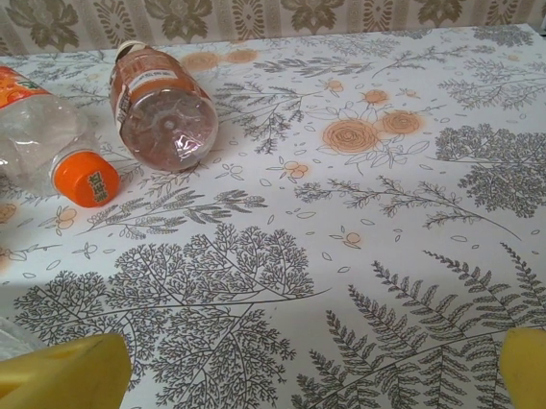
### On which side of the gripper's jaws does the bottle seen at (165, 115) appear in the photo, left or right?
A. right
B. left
B

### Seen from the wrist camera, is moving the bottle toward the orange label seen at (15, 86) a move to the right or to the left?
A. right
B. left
B

